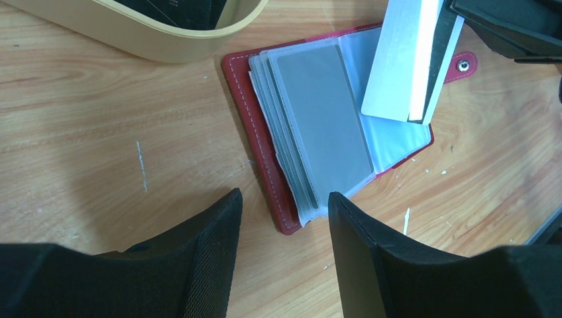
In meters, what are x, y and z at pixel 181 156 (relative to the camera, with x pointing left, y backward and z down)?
(0.050, -0.138, -0.003)

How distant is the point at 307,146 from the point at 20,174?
0.124 meters

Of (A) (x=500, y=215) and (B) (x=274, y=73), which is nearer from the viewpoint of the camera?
(B) (x=274, y=73)

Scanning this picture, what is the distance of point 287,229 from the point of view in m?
0.165

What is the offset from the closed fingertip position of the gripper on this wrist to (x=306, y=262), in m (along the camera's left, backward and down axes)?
(-0.013, -0.028, 0.044)

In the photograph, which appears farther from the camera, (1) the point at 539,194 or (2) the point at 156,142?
(1) the point at 539,194

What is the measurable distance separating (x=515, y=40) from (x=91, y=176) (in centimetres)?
25.3

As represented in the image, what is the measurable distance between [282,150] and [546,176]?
43.5cm

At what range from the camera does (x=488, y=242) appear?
303 mm

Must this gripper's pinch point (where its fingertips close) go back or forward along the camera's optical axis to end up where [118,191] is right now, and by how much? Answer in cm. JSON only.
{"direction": "back", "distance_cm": 2.5}

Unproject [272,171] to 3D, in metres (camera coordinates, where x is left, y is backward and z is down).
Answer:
(0.008, -0.157, 0.005)

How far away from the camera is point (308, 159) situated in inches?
6.22

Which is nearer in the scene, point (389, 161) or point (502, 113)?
point (389, 161)

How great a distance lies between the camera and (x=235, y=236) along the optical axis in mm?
135

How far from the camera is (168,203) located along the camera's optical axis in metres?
0.135

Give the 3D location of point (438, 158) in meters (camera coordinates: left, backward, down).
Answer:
(-0.135, -0.253, -0.003)

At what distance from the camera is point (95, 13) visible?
0.297 ft

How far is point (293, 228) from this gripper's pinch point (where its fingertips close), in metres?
0.028

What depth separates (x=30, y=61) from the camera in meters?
0.108

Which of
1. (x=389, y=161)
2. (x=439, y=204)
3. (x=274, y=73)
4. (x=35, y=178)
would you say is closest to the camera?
(x=35, y=178)

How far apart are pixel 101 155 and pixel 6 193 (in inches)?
1.29

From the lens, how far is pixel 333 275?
0.619ft

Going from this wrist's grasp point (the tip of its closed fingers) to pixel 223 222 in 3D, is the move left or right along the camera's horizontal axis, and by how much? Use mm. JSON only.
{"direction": "left", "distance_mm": 23}

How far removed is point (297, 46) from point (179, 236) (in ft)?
0.383

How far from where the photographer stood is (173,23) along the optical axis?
11.6 centimetres

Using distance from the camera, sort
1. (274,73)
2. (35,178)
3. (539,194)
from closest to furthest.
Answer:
(35,178), (274,73), (539,194)

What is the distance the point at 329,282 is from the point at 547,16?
0.216m
